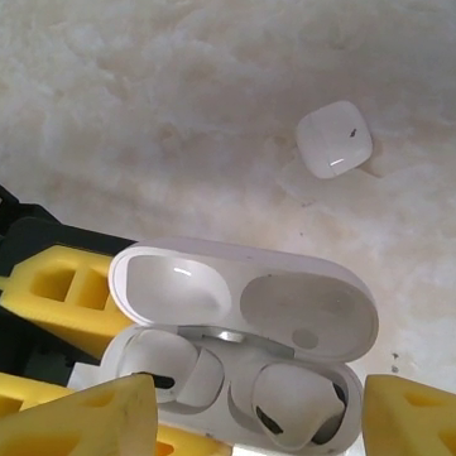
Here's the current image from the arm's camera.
If this photo were rotated 180 degrees, which side of the earbud seen at (185, 370) would the lid be on: right or left?
Left.
A list of the two items meant to run from right to left was accidentally written left to right. Which item heads that mistaken list, the lid or the earbud seen at (185, 370)?
The earbud.
